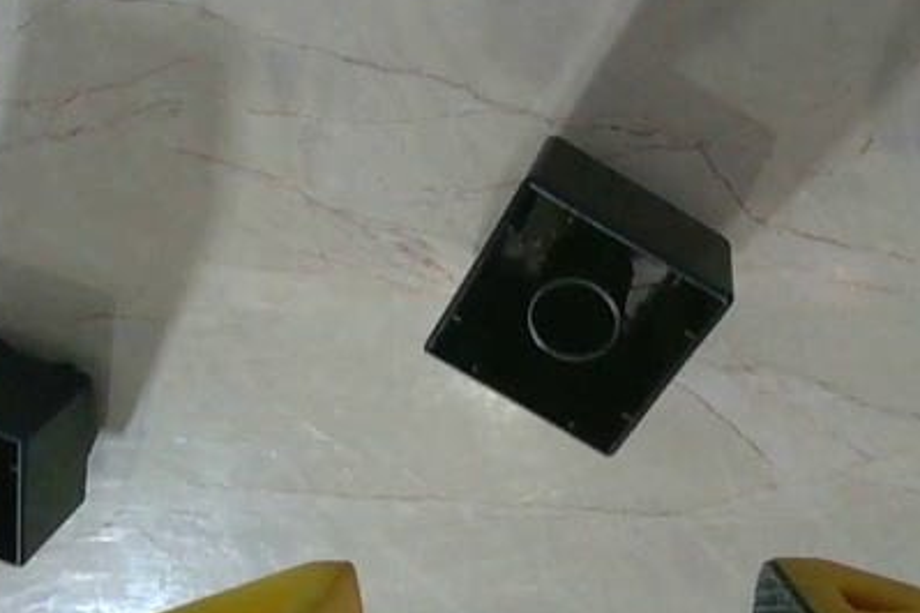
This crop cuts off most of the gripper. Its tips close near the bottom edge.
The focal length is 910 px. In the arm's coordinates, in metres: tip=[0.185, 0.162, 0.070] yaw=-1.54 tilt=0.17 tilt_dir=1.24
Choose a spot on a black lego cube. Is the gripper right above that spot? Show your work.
Black lego cube: pixel (593, 289)
Where the gripper would land: (600, 408)
Gap right in the picture ~ -0.001 m
Gap up in the picture ~ 0.018 m
Picture right, in the arm's axes = (cos(yaw), sin(yaw)) = (cos(-1.54), sin(-1.54)) = (0.031, -1.000)
Picture up, in the arm's axes = (-sin(yaw), cos(yaw)) = (1.000, 0.031)
Move = gap right * picture right + gap up * picture up = -0.001 * (0.031, -1.000) + 0.018 * (1.000, 0.031) = (0.018, 0.002) m
Goal = tip + move = (0.185, 0.162) + (0.018, 0.002) = (0.203, 0.164) m
Distance to move = sqrt(0.018**2 + 0.002**2) = 0.018 m
Lined up (within 0.02 m)? 0.018 < 0.02, so yes
